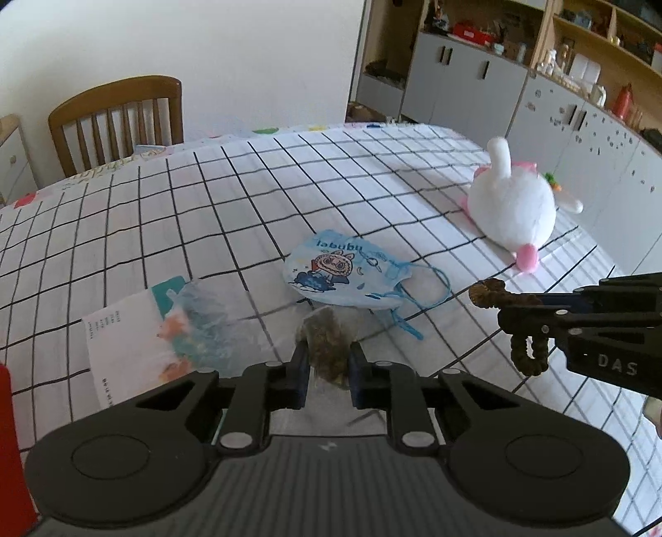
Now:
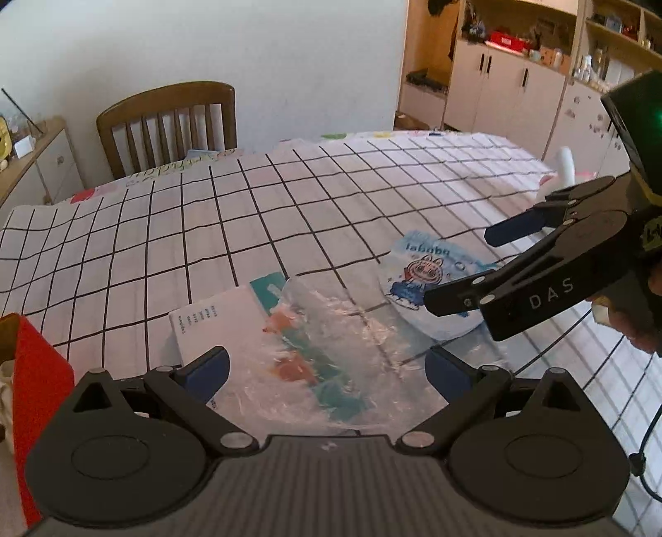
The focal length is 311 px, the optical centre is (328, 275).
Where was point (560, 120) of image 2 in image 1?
[520, 112]
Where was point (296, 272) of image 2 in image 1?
[200, 275]
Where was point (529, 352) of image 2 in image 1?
[445, 354]
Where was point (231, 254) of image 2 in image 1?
[144, 258]
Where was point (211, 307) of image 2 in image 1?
[115, 313]
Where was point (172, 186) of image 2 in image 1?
[102, 189]
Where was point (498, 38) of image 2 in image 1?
[461, 31]
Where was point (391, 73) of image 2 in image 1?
[343, 65]
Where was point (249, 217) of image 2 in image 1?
[166, 219]
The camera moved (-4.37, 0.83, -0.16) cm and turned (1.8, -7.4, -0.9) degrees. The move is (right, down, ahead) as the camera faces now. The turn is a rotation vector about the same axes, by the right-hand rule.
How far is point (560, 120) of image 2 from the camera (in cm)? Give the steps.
Match in image 1: (520, 112)
Lens distortion: too large to triangulate
Depth by eye ≈ 135.4 cm
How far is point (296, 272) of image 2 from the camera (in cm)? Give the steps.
Match in image 1: (200, 275)
Lens distortion: too large to triangulate
Depth by eye ≈ 24.0 cm
